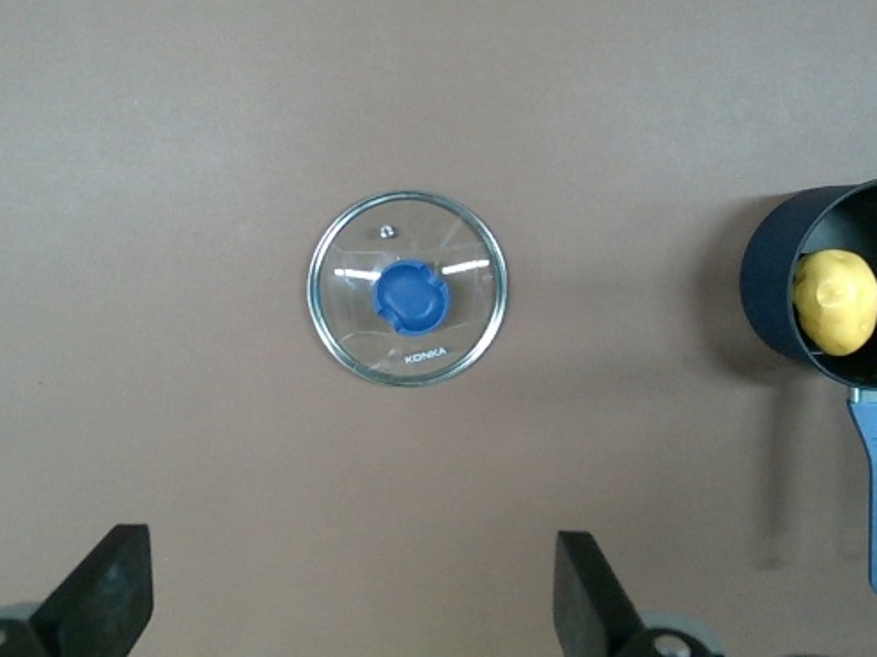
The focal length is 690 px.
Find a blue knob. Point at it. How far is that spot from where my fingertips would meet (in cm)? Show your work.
Where the fingertips would meet: pixel (353, 569), depth ~ 16.4 cm
Blue knob: pixel (410, 294), depth ~ 55.2 cm
Forward = object depth - fingertip depth = 55.2 - 16.4 = 38.8 cm
Right of the fingertips ~ 2.1 cm
Down from the fingertips ~ -7.5 cm
Distance = sqrt(forward**2 + right**2 + down**2) = sqrt(38.8**2 + 2.1**2 + (-7.5)**2) = 39.6 cm
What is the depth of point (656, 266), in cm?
61.1
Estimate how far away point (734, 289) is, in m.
0.617
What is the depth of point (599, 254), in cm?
60.8
